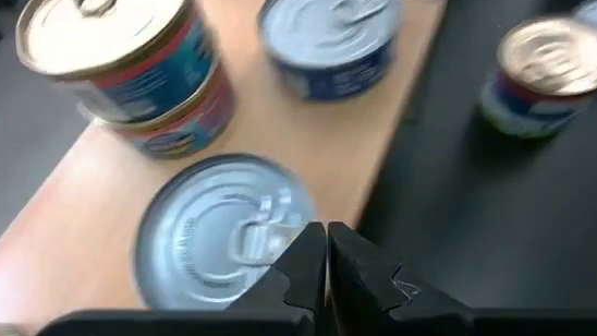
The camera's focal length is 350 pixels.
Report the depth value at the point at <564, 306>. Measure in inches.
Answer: 10.9 in
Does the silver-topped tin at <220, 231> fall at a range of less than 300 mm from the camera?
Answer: Yes
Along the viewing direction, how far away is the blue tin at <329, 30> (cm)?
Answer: 20.8 cm
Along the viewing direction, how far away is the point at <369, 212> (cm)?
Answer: 33.6 cm
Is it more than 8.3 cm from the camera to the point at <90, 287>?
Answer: Yes
